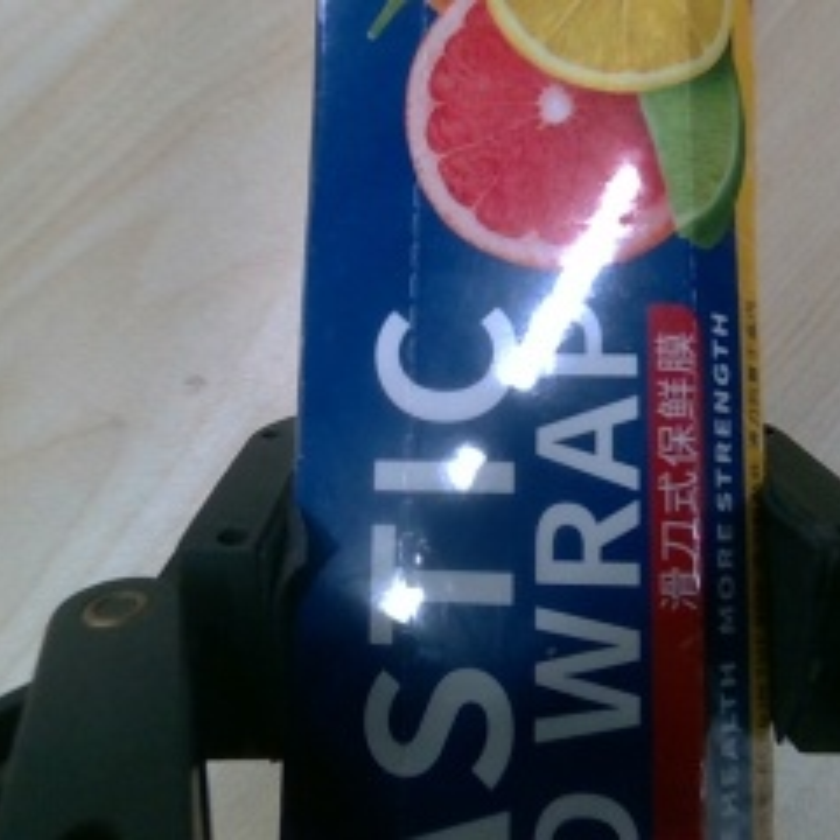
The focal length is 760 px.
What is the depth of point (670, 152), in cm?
7.0
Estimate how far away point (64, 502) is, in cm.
12.7
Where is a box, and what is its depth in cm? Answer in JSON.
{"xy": [533, 701], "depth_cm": 6.6}
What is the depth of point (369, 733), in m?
0.067
